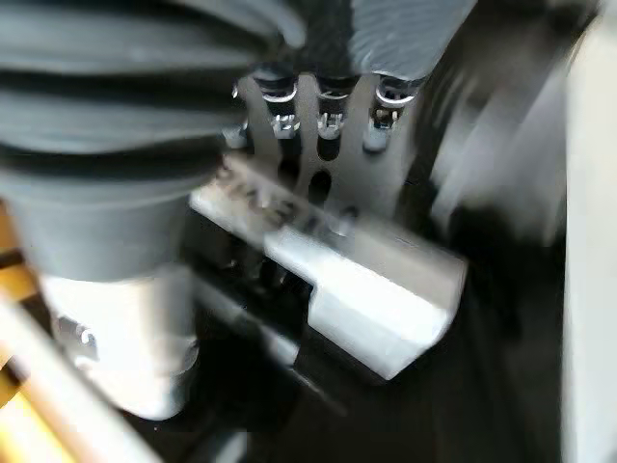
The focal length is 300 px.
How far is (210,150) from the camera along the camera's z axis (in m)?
0.070

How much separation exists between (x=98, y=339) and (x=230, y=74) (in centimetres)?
9.2

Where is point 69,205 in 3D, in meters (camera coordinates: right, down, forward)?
(-0.045, -0.008, 0.061)

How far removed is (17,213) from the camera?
6.7cm

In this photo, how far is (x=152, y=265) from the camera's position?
0.084 meters

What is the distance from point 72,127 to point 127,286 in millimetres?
48

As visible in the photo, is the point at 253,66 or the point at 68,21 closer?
the point at 68,21

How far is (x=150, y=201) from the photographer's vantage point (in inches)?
2.59

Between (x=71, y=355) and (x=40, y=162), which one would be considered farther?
(x=71, y=355)

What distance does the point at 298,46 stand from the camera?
67mm

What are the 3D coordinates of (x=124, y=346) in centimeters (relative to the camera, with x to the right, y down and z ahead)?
(-5.8, 3.5, 10.4)

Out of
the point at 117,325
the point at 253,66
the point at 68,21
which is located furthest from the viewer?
the point at 117,325

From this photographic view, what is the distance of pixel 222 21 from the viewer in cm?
5.3

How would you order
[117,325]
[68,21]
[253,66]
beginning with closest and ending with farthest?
1. [68,21]
2. [253,66]
3. [117,325]

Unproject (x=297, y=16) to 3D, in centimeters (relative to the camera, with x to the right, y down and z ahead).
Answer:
(0.1, -4.9, 6.6)

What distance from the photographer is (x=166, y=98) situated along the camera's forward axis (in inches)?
2.19

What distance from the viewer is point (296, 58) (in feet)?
0.257

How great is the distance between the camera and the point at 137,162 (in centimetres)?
6.1

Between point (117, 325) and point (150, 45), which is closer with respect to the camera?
point (150, 45)

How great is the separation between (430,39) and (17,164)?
91 millimetres

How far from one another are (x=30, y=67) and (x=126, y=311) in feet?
0.222

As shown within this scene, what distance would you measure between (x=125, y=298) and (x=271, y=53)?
76 millimetres

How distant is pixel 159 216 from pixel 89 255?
22 mm
